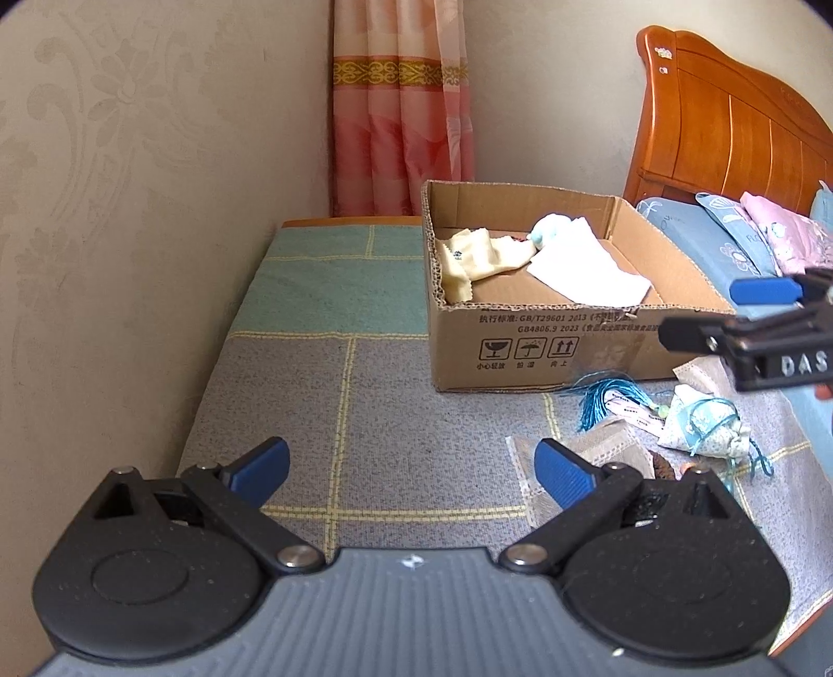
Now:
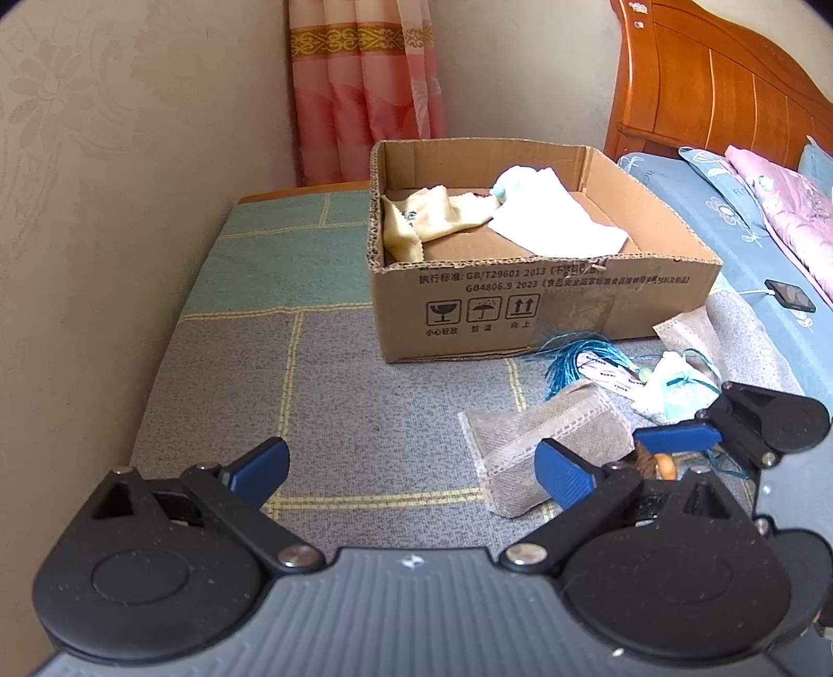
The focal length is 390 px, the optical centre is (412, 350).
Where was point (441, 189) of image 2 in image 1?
[484, 231]
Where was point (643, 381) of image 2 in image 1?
[662, 418]
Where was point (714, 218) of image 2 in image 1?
[727, 264]
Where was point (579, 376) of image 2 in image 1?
[606, 411]
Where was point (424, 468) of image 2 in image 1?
[472, 487]
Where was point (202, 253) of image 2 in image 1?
[249, 272]
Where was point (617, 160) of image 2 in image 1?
[637, 205]
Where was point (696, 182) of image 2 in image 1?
[712, 227]
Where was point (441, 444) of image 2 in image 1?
[487, 467]
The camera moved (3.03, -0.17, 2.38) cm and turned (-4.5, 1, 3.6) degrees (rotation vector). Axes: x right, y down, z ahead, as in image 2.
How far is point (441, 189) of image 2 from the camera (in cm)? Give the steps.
Match in image 1: (484, 231)
Lens distortion: too large to triangulate
Depth by eye ≈ 34.5 cm
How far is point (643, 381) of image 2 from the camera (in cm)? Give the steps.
Match in image 1: (662, 418)
Lens distortion: too large to triangulate
Depth by eye ≈ 22.7 cm
